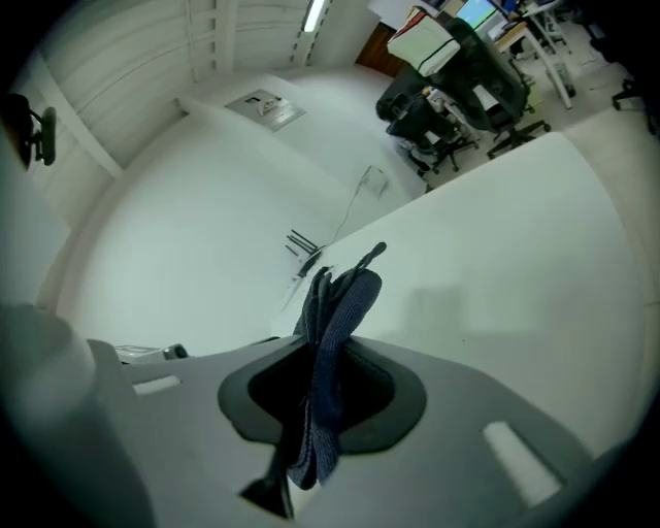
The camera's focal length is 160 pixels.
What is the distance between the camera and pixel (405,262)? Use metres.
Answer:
0.245 metres
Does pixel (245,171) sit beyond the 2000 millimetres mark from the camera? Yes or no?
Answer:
no
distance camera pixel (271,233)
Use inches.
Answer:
42.0 inches
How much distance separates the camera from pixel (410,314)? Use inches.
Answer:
7.0 inches
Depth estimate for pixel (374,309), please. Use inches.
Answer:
9.7 inches
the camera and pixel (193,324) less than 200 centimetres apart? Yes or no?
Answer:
yes
